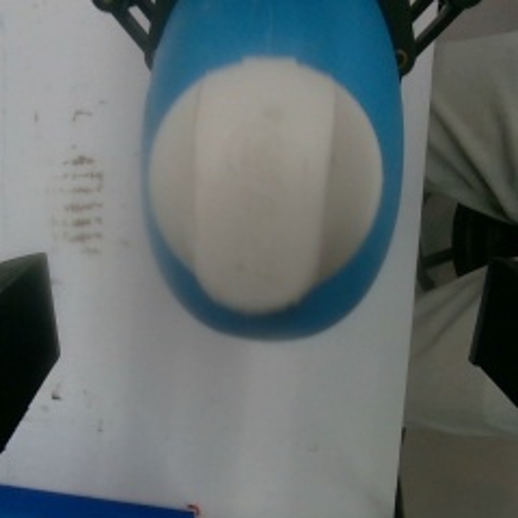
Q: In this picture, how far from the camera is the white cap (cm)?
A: About 6.5 cm
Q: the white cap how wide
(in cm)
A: About 3.4 cm
